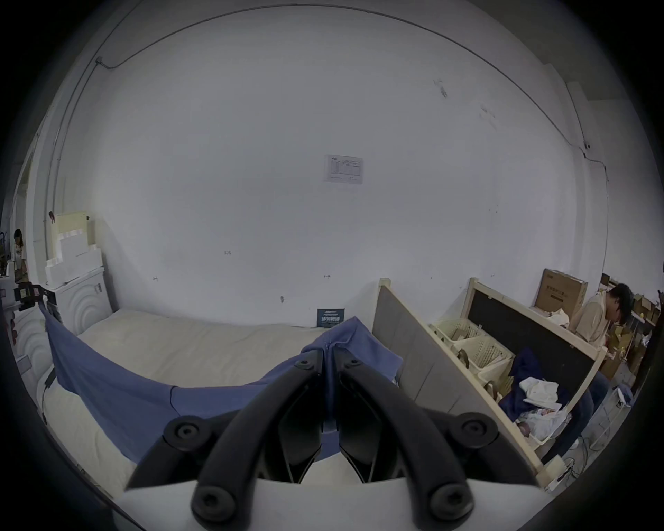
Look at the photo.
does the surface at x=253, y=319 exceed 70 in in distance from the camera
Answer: no
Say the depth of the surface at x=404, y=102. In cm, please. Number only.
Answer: 94.3
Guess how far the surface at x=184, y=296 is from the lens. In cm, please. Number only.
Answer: 110.9
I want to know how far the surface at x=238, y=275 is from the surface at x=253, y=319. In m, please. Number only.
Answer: 0.313
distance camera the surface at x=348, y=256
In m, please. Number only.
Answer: 1.174
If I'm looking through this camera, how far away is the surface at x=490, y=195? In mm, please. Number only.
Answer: 1174
